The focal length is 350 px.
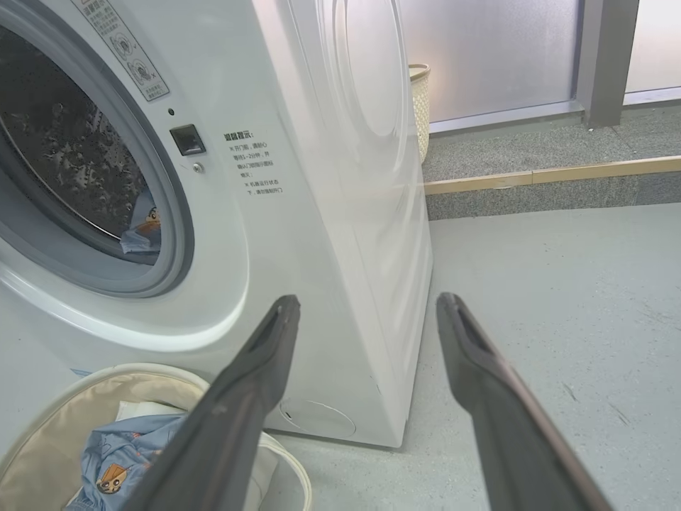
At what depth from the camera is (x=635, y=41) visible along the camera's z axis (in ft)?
2.570

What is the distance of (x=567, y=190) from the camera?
74.9 cm

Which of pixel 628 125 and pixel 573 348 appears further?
pixel 628 125

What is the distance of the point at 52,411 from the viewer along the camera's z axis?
0.463 m

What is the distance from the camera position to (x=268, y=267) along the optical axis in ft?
0.981

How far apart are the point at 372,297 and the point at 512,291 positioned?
0.412 metres

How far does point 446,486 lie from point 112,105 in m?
0.533

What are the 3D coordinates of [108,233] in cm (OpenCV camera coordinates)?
(-31.7, -3.0, 49.6)

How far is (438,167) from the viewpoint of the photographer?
0.881m

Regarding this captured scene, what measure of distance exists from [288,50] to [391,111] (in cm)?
25.0

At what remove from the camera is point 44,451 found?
17.47 inches

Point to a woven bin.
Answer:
(419, 106)

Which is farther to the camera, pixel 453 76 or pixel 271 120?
pixel 453 76

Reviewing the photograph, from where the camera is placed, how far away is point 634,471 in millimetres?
377

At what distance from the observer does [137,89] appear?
25.3cm

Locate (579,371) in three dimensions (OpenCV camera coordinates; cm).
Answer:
(35.6, 17.3, 49.0)

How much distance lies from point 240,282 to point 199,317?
0.107 meters

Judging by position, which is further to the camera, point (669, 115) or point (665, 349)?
point (669, 115)
